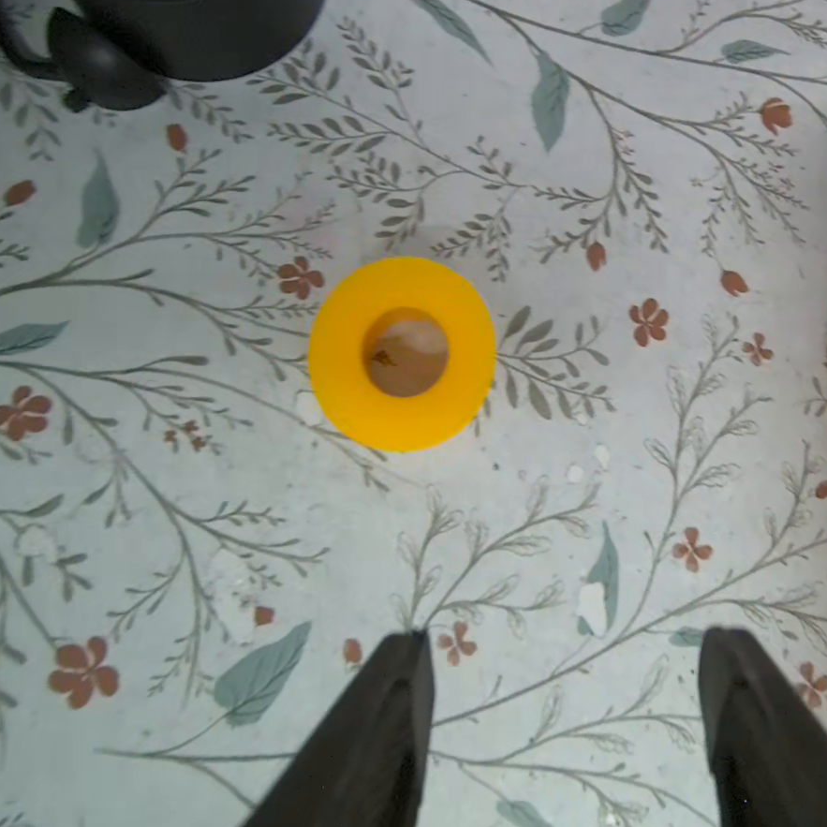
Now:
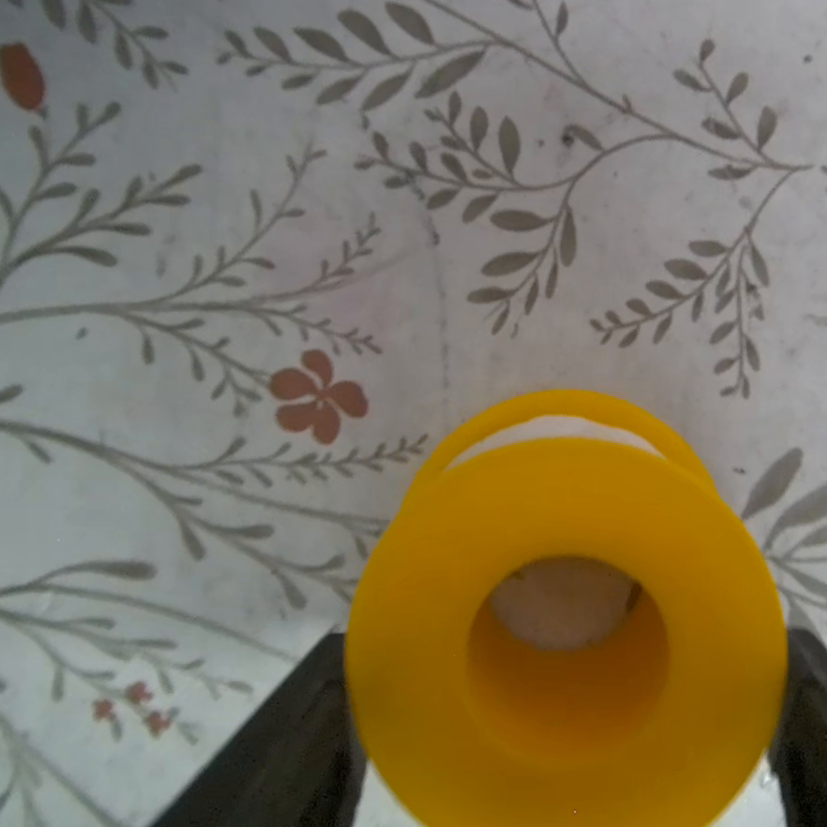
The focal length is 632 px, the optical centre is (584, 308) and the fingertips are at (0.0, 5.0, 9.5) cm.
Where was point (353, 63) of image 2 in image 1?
[327, 137]
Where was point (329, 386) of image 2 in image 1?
[306, 272]
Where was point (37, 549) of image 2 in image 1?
[148, 349]
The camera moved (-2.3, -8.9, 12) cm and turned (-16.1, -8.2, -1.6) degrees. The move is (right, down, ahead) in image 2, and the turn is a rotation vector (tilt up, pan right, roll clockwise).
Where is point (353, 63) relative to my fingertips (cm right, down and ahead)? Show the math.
Same point in image 1: (327, 137)
Lens distortion: small, but non-square pixels can throw off triangulation
Estimated depth ≈ 9.8 cm
Right of the camera ≈ -3.6 cm
Down from the camera ≈ -3.6 cm
From the fingertips = (right, down, depth) − fingertips = (-3.6, -3.6, 9.8) − (0.0, 5.0, 9.5) = (-3.6, -8.6, 0.3) cm
Is that point where the fingertips would close? no
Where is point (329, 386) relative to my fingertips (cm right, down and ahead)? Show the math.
Same point in image 1: (306, 272)
Lens distortion: small
With the camera's turn undone = (306, 272) rotated by (16.1, 8.2, 1.6) degrees = (400, 86)
Disparity in y = 86 − 386 = -300 px
Pixels from centre = 86 − 308 = -222 px
Depth = (focal length × move down − pixels from centre × move ahead) / disparity = (632 × (-8.9) − (-222) × 12) / (-300) = (-5624.8 − (-2664)) / (-300) = -2960.8 / (-300) = 9.9 cm
Right of the camera = (x − centre x) × depth / focal length = (329 − 584) × 9.9 / 632 = -4.0 cm
Down from the camera = (y − centre y) × depth / focal length = (386 − 308) × 9.9 / 632 = 1.2 cm
From the fingertips = (right, down, depth) − fingertips = (-4.0, 1.2, 9.9) − (0.0, 5.0, 9.5) = (-4.0, -3.8, 0.4) cm
Is that point where the fingertips would close? no
